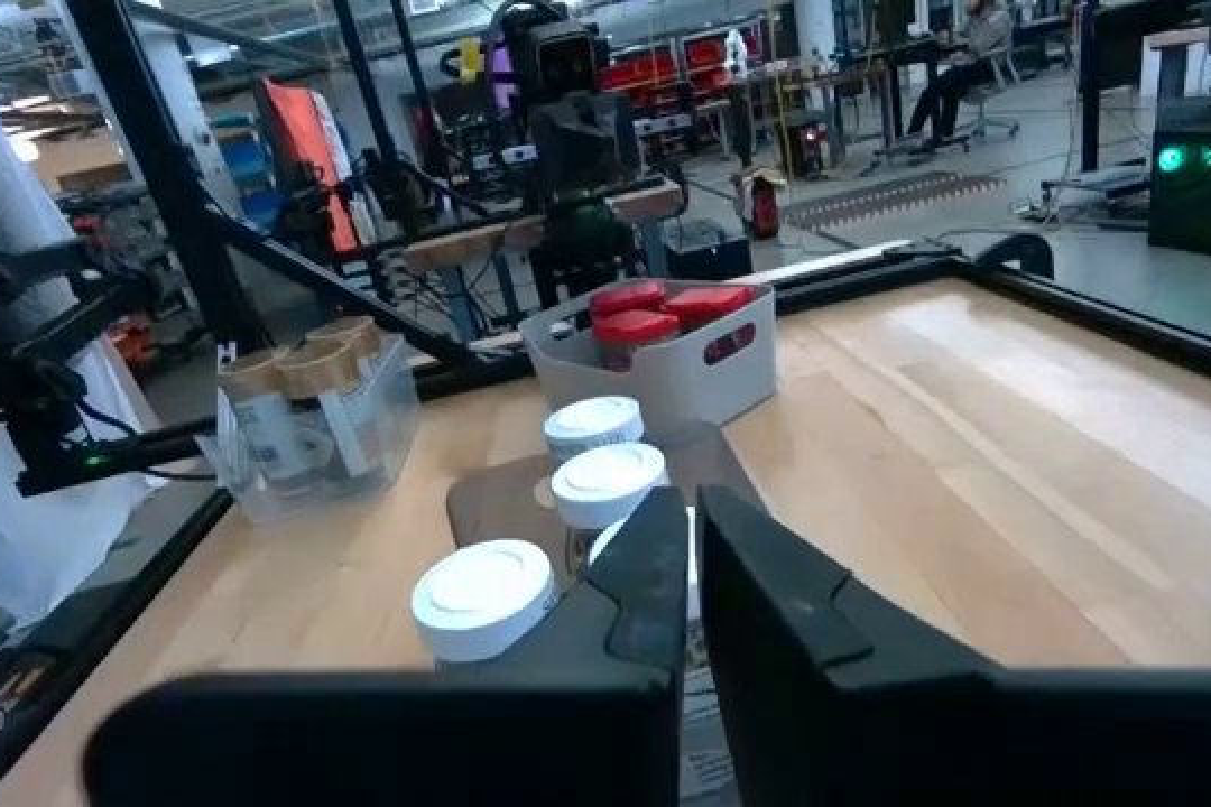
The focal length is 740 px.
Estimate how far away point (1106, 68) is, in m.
3.590
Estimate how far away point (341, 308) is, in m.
0.771
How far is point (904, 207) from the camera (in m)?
3.808
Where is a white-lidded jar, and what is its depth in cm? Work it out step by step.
Location: (599, 422)
Opposite edges: (545, 438), (640, 412)
Apparent size = sqrt((640 - 545)^2 + (438 - 412)^2) = 98 px
Physical size: about 4.3 cm
Depth = focal length * physical size / apparent size = 740 * 4.3 / 98 = 32.5 cm
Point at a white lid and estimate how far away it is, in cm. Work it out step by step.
Location: (485, 592)
Opposite edges: (421, 631), (551, 566)
Apparent size = sqrt((551 - 421)^2 + (631 - 566)^2) = 145 px
Physical size: about 4.2 cm
Depth = focal length * physical size / apparent size = 740 * 4.2 / 145 = 21.4 cm
